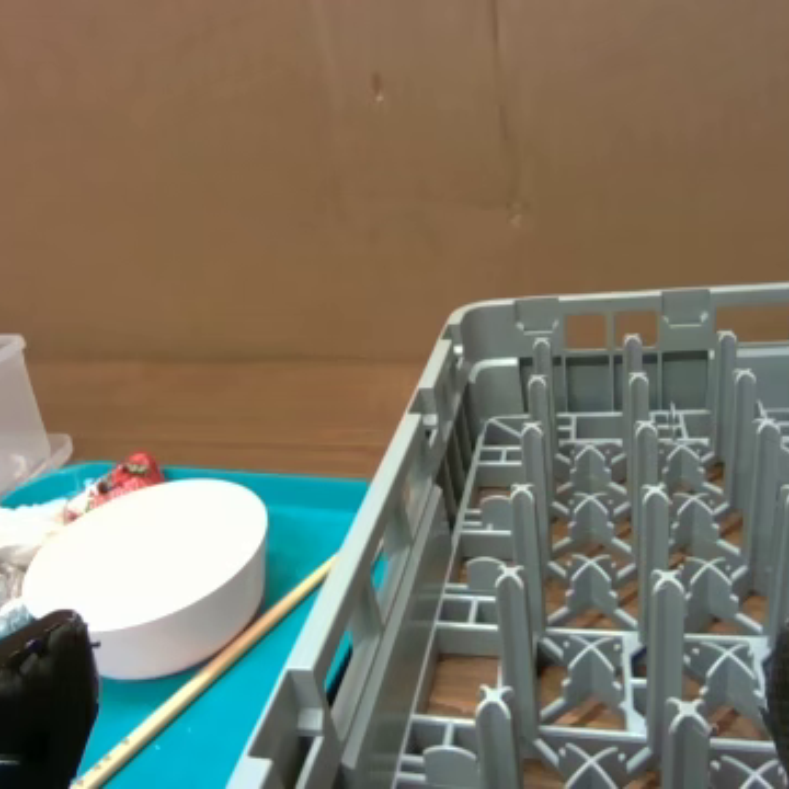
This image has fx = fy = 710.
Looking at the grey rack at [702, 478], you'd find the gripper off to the left in this shot.
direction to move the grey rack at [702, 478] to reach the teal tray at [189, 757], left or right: left
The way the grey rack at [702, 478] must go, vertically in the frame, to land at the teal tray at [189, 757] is down.
